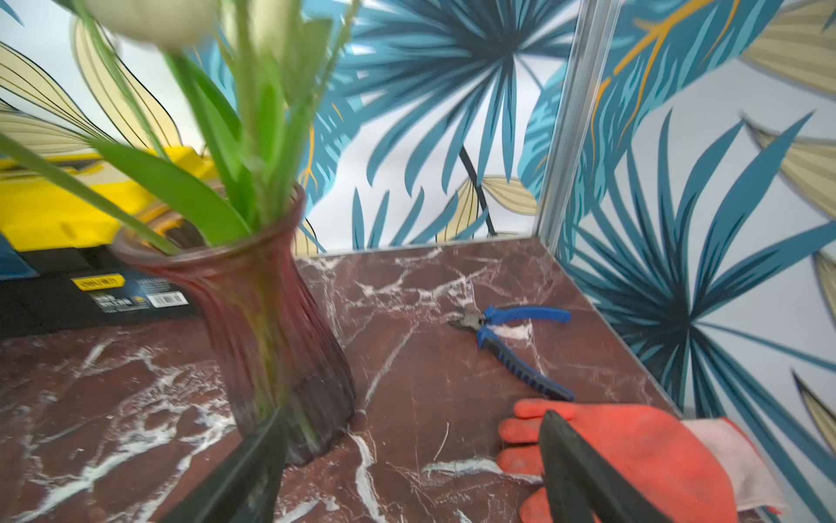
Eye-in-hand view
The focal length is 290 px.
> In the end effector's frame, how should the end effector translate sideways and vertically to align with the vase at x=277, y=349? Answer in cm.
9.2 cm to the left, 5.3 cm down.
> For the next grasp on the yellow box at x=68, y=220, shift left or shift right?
Left.
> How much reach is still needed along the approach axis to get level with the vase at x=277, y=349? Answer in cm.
8.9 cm.
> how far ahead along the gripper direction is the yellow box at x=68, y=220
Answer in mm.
220 mm.
